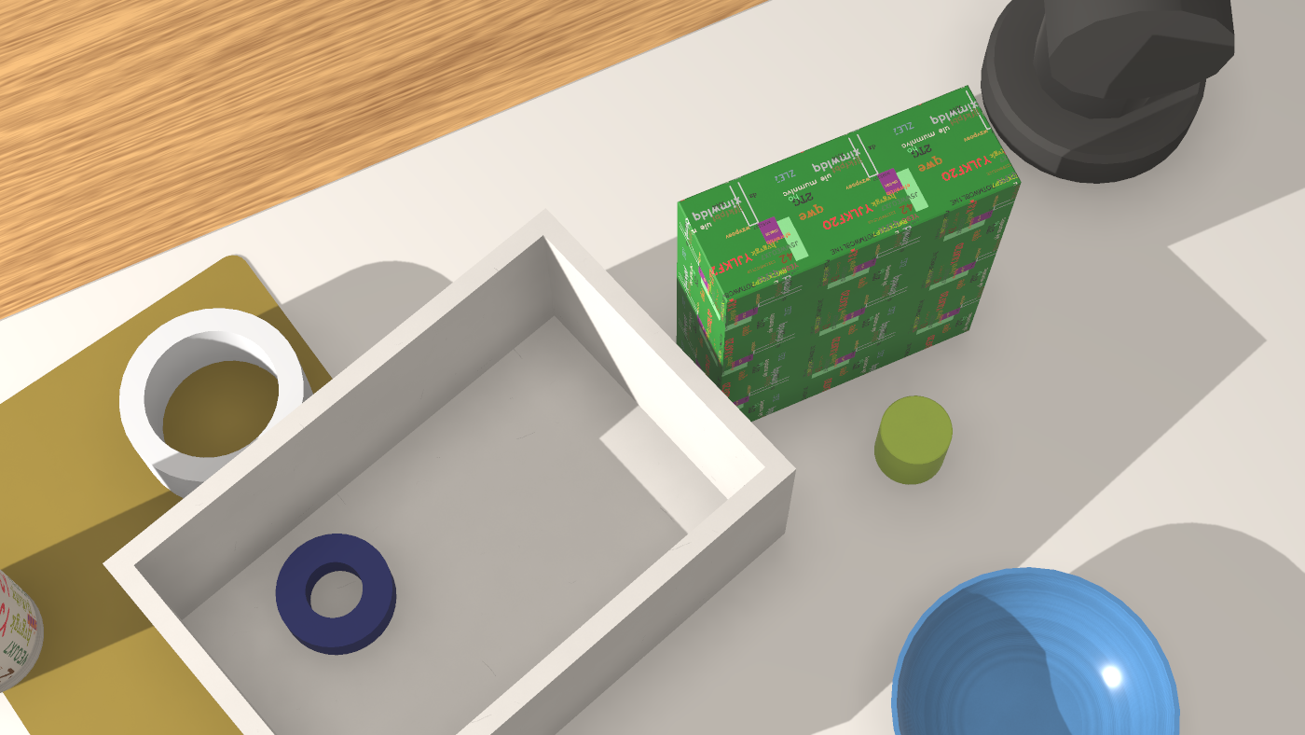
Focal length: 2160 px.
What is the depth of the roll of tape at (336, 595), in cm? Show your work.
True size ≈ 6.9 cm
Opposite edges: (309, 540), (362, 648)
Apparent size = √((362 − 309)² + (648 − 540)²) = 120 px
Distance from the camera = focal length × true size / apparent size = 2160 × 6.9 / 120 = 124.2 cm
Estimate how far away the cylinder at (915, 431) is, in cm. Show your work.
True size ≈ 5.2 cm
Opposite edges: (898, 482), (927, 397)
Apparent size = √((927 − 898)² + (482 − 397)²) = 90 px
Distance from the camera = focal length × true size / apparent size = 2160 × 5.2 / 90 = 124.8 cm
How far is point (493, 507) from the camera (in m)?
1.241
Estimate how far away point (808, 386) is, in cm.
124.7
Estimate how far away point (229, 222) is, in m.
2.274
